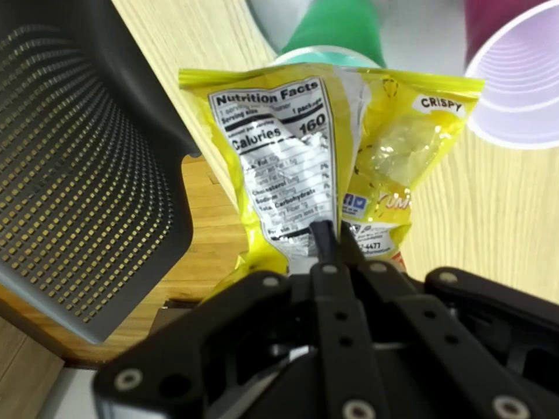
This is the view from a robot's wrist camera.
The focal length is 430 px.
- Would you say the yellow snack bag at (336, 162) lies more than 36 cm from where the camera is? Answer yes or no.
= no
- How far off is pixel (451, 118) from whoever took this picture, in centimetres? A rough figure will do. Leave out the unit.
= 17
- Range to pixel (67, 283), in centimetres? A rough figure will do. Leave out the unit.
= 64
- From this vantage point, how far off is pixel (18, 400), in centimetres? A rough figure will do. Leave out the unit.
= 291
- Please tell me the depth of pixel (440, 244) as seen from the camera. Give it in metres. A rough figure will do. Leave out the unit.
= 0.52
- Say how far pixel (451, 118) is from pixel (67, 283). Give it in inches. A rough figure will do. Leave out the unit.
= 25
